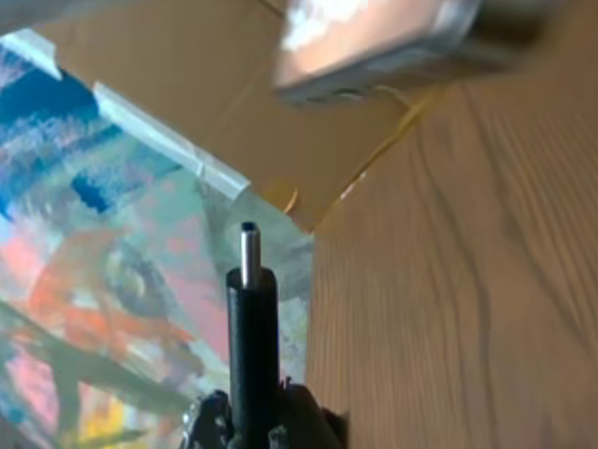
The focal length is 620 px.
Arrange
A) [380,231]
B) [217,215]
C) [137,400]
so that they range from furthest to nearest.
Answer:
[137,400]
[217,215]
[380,231]

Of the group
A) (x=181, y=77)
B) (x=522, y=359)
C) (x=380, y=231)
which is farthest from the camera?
(x=181, y=77)

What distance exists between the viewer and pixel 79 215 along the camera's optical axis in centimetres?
89.8

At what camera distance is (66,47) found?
743 mm

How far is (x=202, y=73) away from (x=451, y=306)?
0.430 meters

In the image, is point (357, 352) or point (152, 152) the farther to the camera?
point (152, 152)

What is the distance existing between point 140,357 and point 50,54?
0.530m

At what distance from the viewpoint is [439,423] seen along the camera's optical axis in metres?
0.410

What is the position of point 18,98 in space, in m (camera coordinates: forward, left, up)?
(0.807, 0.381, 0.170)

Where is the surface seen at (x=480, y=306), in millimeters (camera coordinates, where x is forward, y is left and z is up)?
(444, -123, -56)

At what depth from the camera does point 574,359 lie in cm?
34.9

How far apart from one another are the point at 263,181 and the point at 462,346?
17.24 inches

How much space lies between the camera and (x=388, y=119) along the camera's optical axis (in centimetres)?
75.3

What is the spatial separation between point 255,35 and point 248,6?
0.033m

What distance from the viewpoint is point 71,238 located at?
923 mm

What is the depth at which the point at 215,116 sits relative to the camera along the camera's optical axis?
77.4cm

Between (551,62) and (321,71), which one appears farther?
(551,62)

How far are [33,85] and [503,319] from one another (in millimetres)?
663

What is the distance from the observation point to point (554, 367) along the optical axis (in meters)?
0.357

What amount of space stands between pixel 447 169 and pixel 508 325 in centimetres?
22.6

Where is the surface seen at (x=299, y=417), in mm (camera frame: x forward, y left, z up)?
(84, 0, -26)

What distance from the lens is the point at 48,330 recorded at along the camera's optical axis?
1.032 metres

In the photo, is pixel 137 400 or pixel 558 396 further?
pixel 137 400
